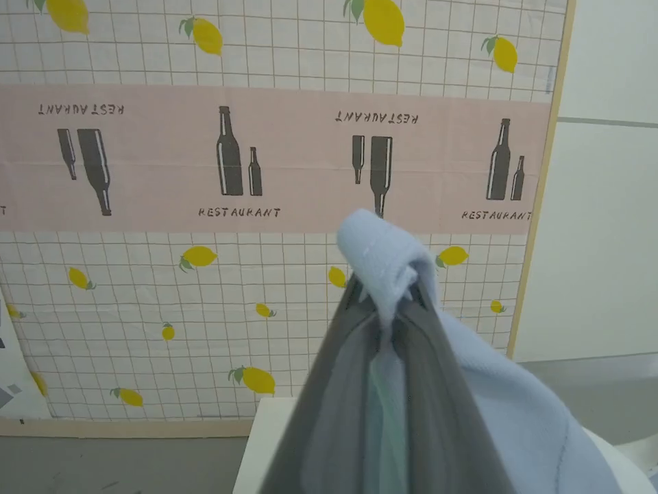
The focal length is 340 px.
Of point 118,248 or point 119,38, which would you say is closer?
point 119,38

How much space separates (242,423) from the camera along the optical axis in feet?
3.267

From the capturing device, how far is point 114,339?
2.946 feet

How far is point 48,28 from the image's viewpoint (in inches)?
25.38

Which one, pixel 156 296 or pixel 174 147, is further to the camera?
pixel 156 296

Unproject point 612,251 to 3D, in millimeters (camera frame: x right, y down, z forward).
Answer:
(921, 16, 972)

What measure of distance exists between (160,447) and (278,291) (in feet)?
1.990

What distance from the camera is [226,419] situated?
3.257ft

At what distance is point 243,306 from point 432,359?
2.725ft

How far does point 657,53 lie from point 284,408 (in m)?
1.423

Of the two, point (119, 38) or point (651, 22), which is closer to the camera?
point (119, 38)

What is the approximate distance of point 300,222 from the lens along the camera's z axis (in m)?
0.777

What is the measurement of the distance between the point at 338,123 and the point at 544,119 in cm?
46.1

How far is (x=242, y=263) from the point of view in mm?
814

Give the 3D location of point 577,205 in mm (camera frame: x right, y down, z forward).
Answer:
(756, -127, 924)

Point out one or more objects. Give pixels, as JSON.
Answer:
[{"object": "garment", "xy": [379, 241]}]

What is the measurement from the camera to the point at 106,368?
0.933 meters

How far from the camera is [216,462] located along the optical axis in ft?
3.117
